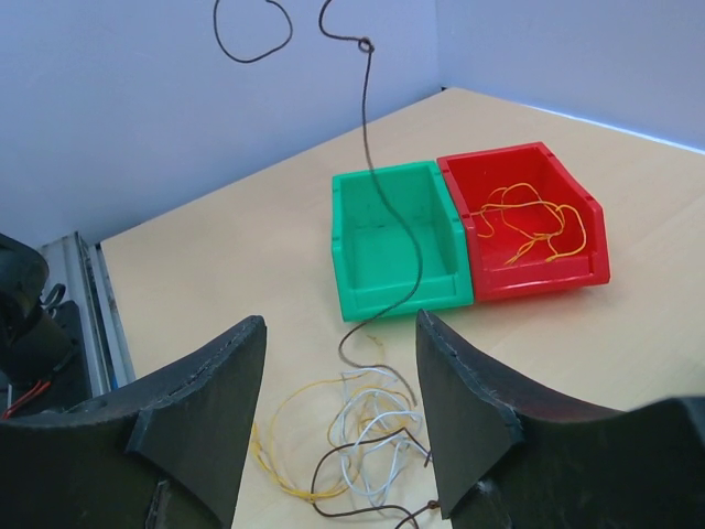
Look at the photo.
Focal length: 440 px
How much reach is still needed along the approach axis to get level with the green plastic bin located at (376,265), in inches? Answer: 9.2 in from the fingertips.
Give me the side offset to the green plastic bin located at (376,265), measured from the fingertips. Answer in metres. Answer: Probably 0.030 m to the right.
